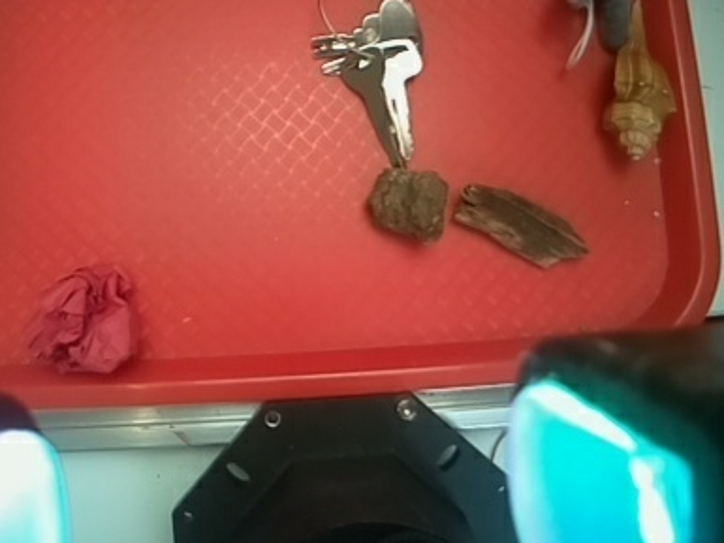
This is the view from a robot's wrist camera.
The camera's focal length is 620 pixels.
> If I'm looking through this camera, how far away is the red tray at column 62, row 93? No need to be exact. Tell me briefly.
I'd say 11 in.
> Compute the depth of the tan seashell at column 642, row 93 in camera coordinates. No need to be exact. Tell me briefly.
Depth: 11 in.
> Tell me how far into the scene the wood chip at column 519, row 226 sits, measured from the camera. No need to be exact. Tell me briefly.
Estimated at 12 in.
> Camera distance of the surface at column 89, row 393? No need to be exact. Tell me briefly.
It's about 11 in away.
